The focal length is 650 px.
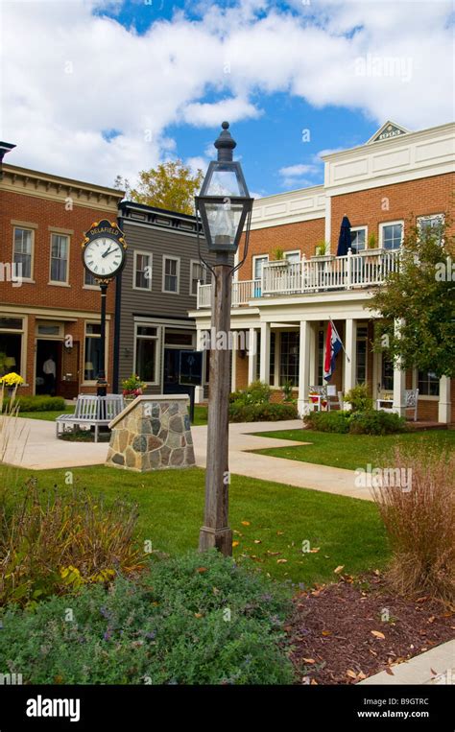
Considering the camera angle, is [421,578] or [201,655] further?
[421,578]

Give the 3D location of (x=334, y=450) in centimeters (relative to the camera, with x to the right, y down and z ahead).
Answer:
(205, 162, 1238)

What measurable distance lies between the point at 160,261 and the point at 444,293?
59.0 ft

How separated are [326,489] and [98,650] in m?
5.84

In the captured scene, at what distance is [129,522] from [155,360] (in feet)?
75.8

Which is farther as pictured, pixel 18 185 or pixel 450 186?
pixel 18 185

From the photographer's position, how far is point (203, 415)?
61.7 feet

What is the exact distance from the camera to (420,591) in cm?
480

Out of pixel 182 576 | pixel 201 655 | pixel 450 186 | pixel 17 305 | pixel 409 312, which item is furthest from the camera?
pixel 17 305

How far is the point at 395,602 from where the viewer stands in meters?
4.73

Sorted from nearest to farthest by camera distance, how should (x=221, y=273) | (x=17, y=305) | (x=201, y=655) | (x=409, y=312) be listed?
(x=201, y=655) < (x=221, y=273) < (x=409, y=312) < (x=17, y=305)

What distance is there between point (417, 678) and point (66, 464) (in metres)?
7.15

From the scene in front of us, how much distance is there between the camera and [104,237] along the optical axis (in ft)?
45.2

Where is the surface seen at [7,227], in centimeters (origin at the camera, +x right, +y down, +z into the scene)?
(-770, -483, 2259)

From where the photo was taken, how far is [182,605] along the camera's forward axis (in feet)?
12.0

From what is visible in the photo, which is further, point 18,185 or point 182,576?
point 18,185

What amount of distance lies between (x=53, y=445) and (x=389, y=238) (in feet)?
41.3

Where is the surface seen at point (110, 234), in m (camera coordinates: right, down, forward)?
(-2.51, -2.83, 13.89)

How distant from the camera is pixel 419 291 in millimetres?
11695

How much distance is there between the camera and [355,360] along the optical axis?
64.1 ft

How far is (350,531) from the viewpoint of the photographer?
6.64 metres

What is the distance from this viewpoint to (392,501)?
5000mm

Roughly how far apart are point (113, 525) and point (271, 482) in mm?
4391
